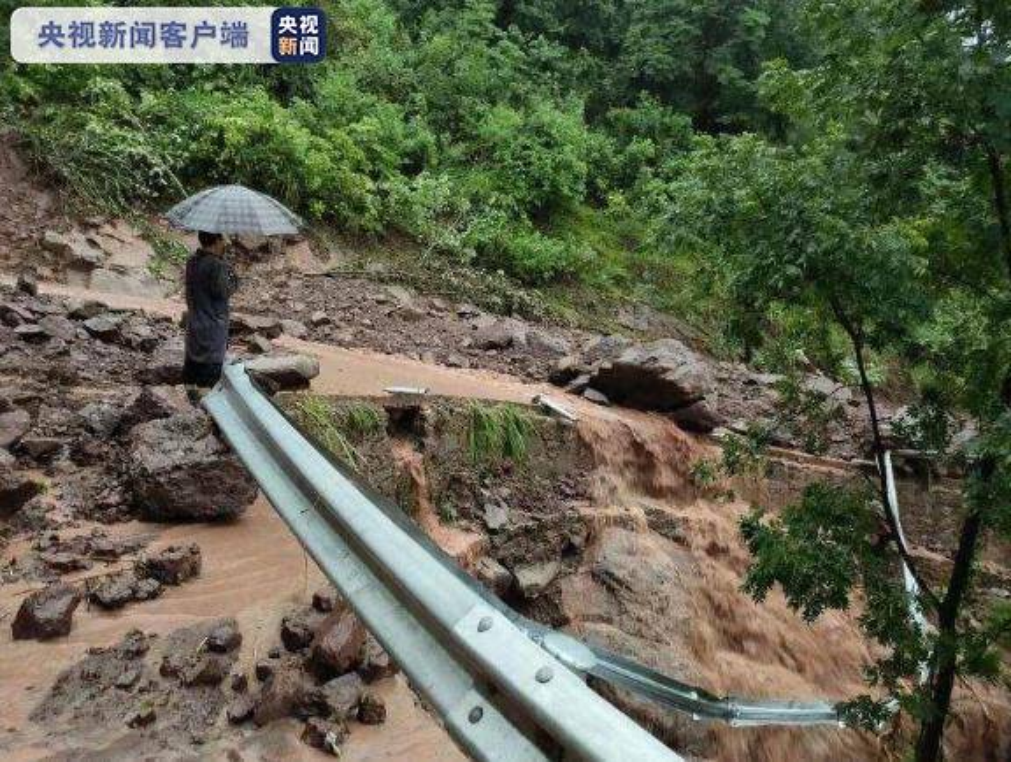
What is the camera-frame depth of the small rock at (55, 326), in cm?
695.7
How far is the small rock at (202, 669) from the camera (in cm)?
285.9
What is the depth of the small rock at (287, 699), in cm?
271.5
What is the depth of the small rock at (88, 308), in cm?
769.9
